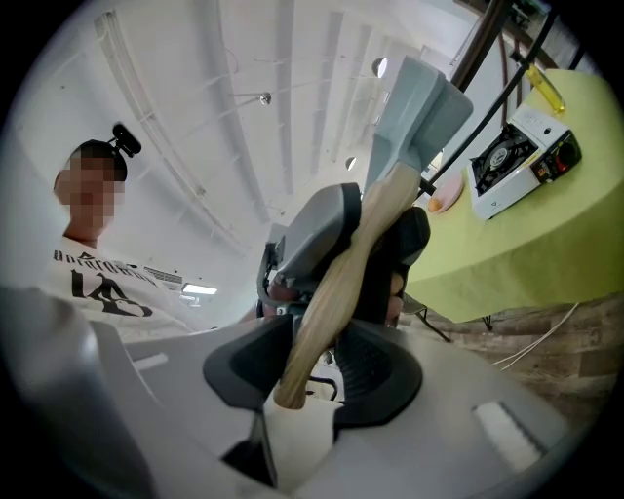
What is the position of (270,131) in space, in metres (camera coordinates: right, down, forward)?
(-1.066, -2.739, 2.938)

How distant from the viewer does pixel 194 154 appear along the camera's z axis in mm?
1809

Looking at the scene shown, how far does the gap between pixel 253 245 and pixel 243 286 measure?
1.41m

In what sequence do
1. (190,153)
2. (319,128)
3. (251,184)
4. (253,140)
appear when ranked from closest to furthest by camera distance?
(190,153) → (253,140) → (251,184) → (319,128)

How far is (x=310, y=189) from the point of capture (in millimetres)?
5546

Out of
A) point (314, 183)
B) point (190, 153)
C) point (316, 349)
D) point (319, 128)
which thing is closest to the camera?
point (316, 349)

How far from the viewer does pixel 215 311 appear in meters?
3.82

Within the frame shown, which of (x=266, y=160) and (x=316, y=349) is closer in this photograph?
(x=316, y=349)

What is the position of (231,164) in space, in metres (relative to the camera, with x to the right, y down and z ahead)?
(-1.735, -1.687, 2.603)

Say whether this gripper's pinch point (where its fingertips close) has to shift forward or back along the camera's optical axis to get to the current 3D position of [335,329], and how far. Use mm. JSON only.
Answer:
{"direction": "back", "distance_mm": 24}

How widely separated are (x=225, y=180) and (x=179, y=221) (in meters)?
1.25

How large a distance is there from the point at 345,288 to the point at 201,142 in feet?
10.15

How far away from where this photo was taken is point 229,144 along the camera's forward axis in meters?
2.28

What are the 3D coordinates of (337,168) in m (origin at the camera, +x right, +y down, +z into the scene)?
(0.981, -3.334, 5.909)

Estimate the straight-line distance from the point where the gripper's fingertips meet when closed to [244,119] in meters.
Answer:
3.21

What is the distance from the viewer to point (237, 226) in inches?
150.08

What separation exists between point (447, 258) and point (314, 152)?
5.65 meters

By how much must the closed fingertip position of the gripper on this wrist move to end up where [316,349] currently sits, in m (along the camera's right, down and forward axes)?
(0.008, 0.011, -0.026)

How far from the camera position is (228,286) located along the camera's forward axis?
423.0cm

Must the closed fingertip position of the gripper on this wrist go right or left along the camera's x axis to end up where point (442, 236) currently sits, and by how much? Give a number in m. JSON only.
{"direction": "right", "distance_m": 0.522}

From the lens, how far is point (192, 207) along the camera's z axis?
80.82 inches

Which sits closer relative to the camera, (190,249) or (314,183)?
(190,249)

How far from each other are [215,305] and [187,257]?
76.42 inches

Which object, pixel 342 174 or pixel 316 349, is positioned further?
pixel 342 174

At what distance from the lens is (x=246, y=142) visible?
2312mm

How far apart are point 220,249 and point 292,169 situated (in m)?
3.30

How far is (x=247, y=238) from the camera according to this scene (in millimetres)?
4512
